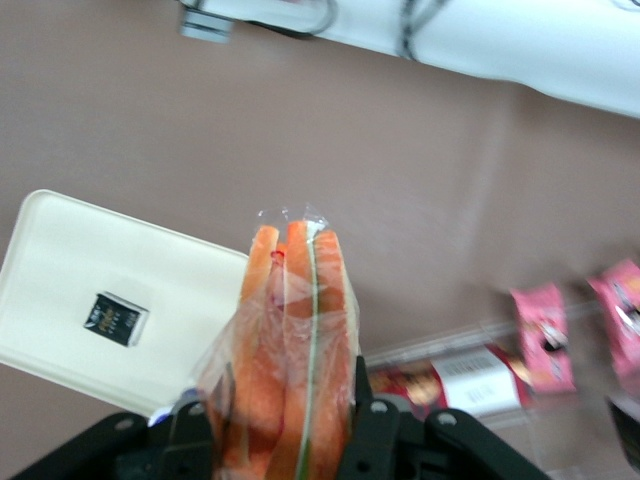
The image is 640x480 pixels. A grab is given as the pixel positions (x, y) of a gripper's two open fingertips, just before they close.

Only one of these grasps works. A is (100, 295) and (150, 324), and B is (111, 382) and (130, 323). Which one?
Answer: A

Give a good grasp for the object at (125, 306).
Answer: [[133, 356], [150, 297]]

